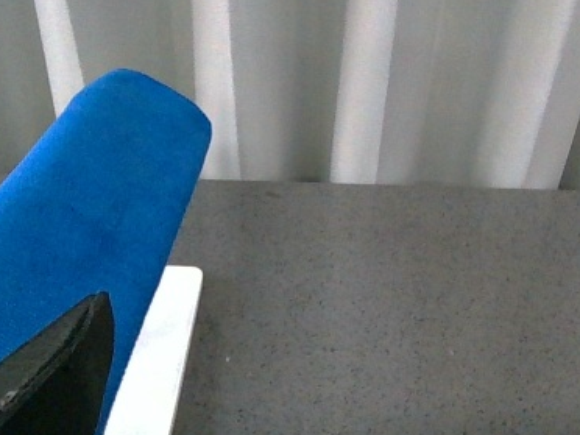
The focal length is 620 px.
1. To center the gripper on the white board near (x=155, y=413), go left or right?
left
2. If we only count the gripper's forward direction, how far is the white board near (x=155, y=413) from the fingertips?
195 millimeters
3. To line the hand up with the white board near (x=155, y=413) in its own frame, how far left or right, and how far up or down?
103 millimeters left / 253 millimeters down
